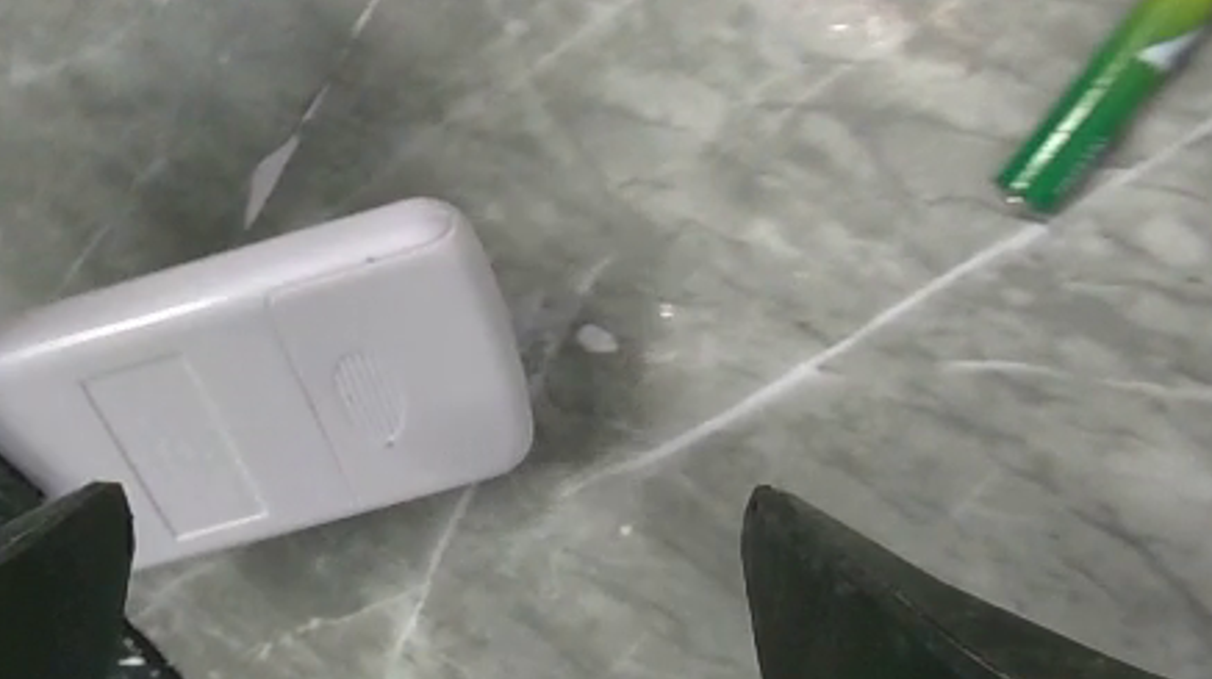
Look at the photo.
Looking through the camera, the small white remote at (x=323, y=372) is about 184 millimeters away.
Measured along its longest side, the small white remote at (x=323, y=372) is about 88 millimeters.
